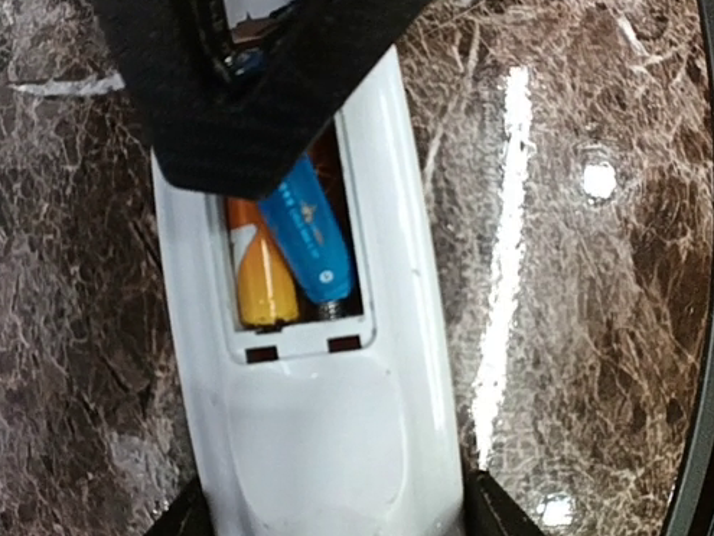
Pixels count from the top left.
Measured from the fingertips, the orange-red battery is 5 centimeters away.
